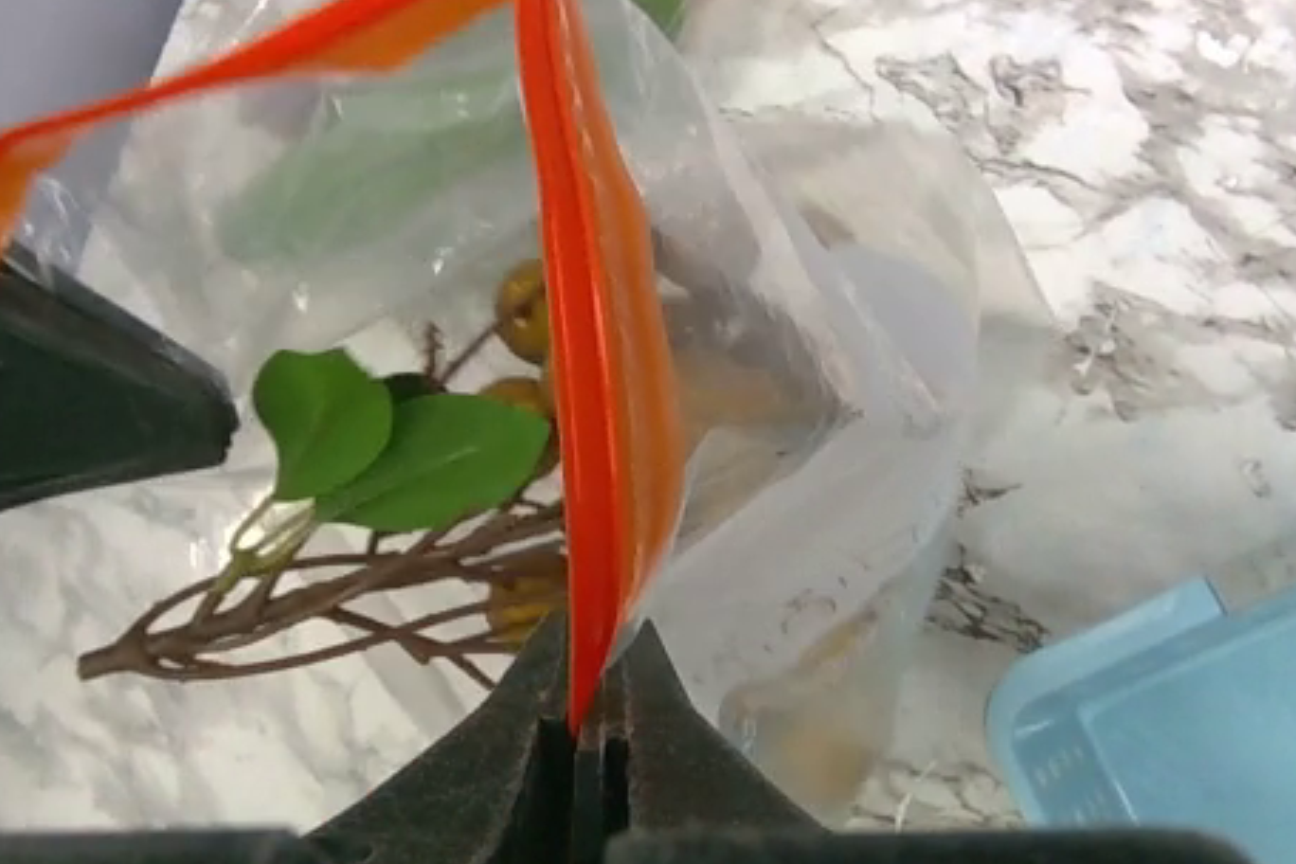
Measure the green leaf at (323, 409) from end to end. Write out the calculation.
True span ≈ 1.6 cm
Edges: (312, 353), (339, 484)
Apparent span = √((339 − 312)² + (484 − 353)²) = 134 px
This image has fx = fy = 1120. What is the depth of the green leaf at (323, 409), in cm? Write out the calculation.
Distance from the camera = focal length × true span / apparent span = 1120 × 1.6 / 134 = 13.4 cm
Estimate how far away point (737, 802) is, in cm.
8.2
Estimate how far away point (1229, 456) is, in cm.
34.0
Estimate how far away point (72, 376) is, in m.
0.179
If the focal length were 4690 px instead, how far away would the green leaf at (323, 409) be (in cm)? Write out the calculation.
Distance from the camera = focal length × true span / apparent span = 4690 × 1.6 / 134 = 56.0 cm
